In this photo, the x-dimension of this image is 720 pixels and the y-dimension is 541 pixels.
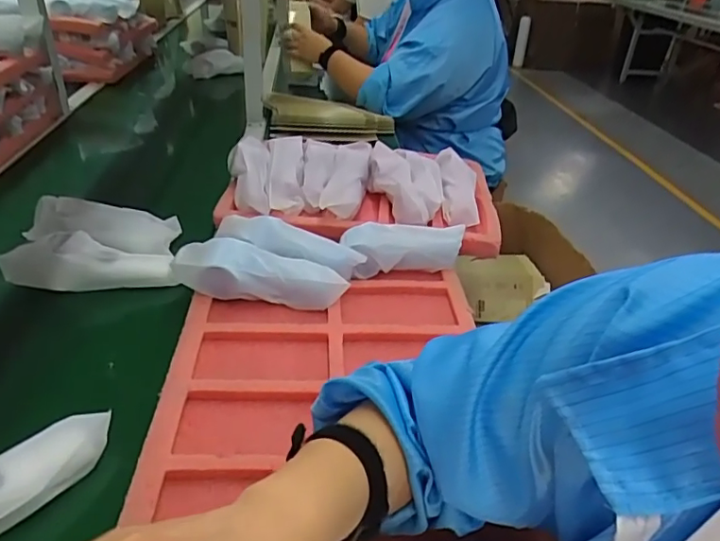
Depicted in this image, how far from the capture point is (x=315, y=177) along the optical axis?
0.881 m

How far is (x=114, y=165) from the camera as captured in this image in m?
1.582

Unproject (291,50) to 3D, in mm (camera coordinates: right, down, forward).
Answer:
(-188, -604, 1481)

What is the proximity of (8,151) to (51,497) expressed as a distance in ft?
2.640

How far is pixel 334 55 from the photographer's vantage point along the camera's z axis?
141.8 cm

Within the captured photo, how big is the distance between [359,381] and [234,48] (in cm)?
161.9

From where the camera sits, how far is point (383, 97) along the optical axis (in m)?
1.350

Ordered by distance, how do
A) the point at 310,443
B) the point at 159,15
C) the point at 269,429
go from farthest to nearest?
1. the point at 159,15
2. the point at 269,429
3. the point at 310,443

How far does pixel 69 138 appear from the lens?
1338mm

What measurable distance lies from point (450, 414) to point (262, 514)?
0.139 metres

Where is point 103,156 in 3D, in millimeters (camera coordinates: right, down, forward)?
(-731, -324, 1535)

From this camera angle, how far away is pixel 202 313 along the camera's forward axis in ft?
2.065

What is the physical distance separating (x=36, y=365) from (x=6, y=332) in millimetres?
52

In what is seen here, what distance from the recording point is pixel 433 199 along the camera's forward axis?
859 mm

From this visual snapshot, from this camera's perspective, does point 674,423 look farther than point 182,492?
No

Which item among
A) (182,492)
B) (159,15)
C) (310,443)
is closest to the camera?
(310,443)

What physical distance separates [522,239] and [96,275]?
1.102 meters

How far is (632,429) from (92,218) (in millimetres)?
725

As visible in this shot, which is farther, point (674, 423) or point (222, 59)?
point (222, 59)

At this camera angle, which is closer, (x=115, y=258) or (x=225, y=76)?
(x=115, y=258)

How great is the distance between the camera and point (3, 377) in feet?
2.093

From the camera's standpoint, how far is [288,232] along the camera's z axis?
686mm

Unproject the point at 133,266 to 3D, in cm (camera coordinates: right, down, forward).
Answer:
(-29.0, -0.5, 69.1)
